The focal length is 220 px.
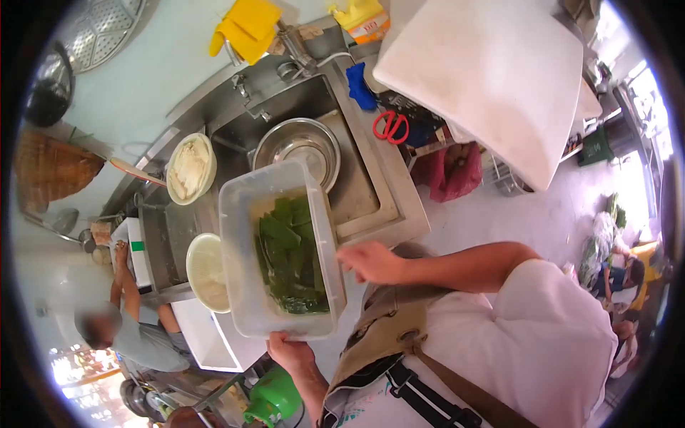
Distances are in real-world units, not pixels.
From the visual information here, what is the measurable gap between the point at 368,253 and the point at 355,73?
1.643 ft

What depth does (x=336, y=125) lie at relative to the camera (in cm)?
87.7

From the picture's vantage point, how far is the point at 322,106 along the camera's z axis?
0.97 metres

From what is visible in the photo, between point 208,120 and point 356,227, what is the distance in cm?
69.0

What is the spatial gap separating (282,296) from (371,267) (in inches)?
11.81

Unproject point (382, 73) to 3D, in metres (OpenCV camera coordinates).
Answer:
(0.071, -0.249, 0.347)

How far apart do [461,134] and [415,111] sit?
10.36 inches

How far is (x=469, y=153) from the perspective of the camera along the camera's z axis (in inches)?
40.12

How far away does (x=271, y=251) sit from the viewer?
551mm

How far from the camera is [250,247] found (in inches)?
21.30

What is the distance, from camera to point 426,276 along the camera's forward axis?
327mm

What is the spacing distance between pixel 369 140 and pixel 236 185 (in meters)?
0.37

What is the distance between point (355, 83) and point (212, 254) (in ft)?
2.34

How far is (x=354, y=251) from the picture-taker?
1.234 ft

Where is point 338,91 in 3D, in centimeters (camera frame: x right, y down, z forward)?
(-1.6, -37.0, 62.6)

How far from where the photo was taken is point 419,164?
47.44 inches

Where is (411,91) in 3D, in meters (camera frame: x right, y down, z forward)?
(0.118, -0.205, 0.333)

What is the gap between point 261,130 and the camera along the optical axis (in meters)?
0.86
